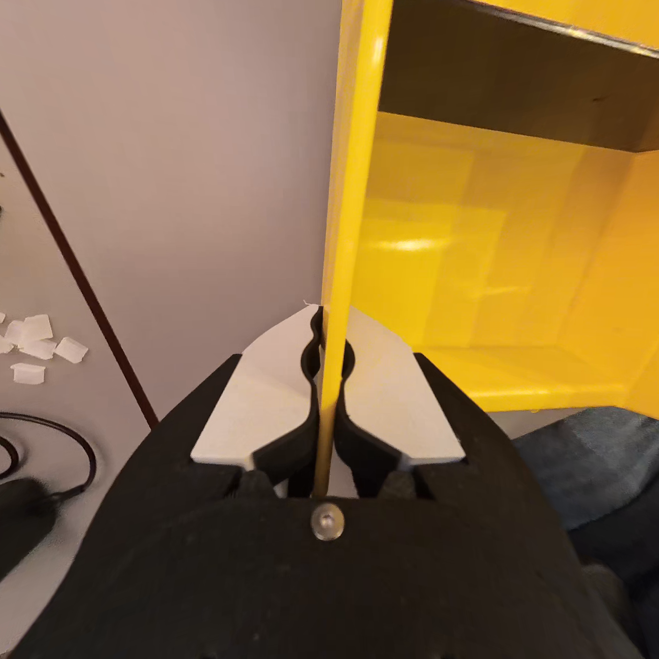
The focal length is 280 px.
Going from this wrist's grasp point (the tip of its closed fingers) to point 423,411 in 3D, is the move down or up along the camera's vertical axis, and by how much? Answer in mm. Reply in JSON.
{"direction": "down", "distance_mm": 32}

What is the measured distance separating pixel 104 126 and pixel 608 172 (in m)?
0.30

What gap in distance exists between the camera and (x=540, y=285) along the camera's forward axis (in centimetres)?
18.9

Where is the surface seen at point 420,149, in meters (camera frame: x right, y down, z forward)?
(0.049, -0.098, 0.150)

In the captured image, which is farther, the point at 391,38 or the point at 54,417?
the point at 54,417

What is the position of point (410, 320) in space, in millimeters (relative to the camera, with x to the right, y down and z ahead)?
(54, -6, 186)

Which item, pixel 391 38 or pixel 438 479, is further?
pixel 391 38

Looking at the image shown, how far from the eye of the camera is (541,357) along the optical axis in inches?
7.69

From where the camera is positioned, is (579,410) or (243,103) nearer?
(243,103)

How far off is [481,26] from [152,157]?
0.18 m

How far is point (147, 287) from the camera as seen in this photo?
182 mm

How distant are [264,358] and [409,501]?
5.9cm

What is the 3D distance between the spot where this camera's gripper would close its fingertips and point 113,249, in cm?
14.6

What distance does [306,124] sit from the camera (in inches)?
7.13

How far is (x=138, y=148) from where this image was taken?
170 mm

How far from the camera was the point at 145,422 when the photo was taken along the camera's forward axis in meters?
0.20

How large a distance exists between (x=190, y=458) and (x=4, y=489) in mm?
236

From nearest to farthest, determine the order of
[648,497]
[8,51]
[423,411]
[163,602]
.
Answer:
[163,602] < [423,411] < [8,51] < [648,497]

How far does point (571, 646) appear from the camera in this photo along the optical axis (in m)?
0.04

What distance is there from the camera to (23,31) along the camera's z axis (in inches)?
6.07

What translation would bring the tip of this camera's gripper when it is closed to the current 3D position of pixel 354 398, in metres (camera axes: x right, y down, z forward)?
(0.007, 0.030, -0.065)

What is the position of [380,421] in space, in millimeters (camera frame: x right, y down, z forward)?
(13, 24, 71)

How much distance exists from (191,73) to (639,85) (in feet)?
0.73

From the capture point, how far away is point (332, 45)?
17.5 cm

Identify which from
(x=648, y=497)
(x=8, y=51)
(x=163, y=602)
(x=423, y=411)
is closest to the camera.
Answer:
(x=163, y=602)

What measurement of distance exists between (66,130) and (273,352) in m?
0.20

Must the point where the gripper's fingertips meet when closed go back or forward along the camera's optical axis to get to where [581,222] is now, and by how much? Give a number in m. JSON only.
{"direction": "forward", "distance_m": 0.033}
